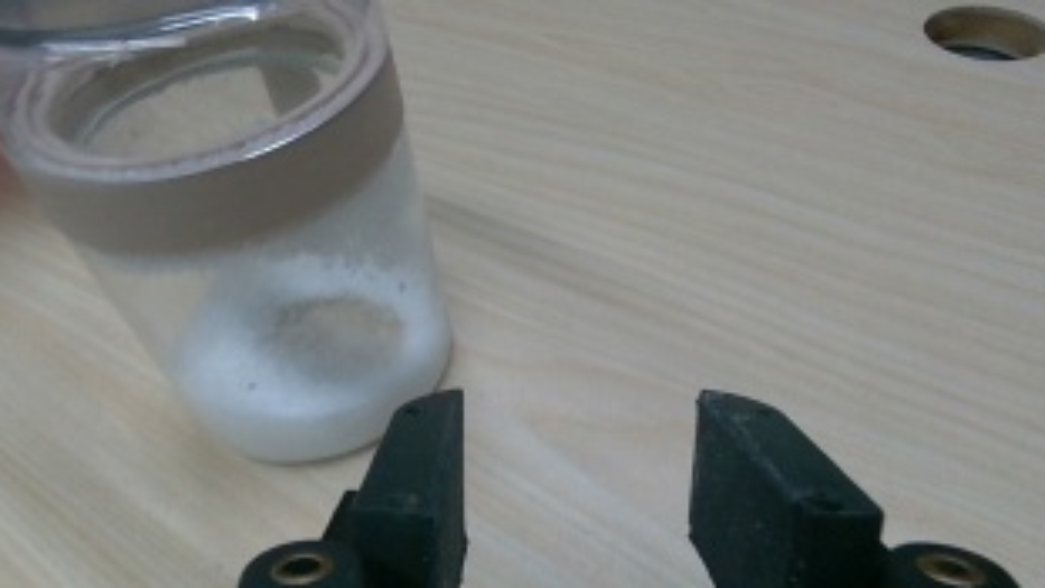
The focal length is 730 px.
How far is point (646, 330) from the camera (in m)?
0.218
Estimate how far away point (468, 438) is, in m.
0.199
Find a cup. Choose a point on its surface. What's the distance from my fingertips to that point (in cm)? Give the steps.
Where the fingertips would meet: pixel (574, 445), depth ≈ 11.2 cm
Cup: pixel (233, 152), depth ≈ 13.5 cm
Forward = object depth - fingertip depth = 13.5 - 11.2 = 2.3 cm
Right of the fingertips ≈ -6.1 cm
Down from the fingertips ≈ -5.3 cm
Total distance = √(forward² + right² + down²) = √(2.3² + (-6.1)² + (-5.3)²) = 8.4 cm
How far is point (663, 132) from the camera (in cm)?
28.2
